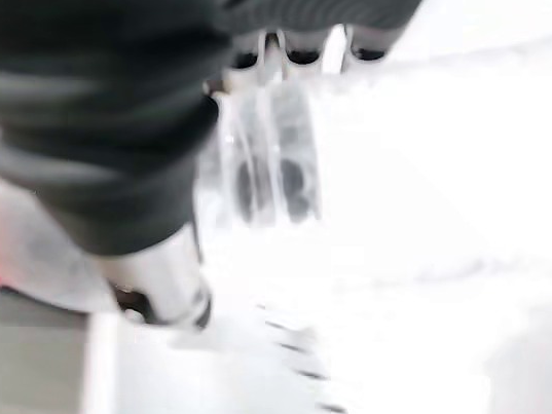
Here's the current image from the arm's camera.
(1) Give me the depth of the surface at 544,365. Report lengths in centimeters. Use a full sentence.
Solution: The estimated depth of the surface at 544,365 from the camera is 18.0 centimeters.
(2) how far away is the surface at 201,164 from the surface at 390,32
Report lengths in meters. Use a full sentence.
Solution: Measured point to point, the surface at 390,32 and the surface at 201,164 are 0.060 meters apart.
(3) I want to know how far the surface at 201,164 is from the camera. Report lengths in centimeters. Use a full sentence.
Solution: From the lens, the surface at 201,164 is about 9.6 centimeters away.
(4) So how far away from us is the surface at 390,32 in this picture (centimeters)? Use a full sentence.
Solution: The surface at 390,32 appears at a camera distance of 8.4 centimeters.
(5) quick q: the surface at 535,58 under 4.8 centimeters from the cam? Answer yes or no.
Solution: No.
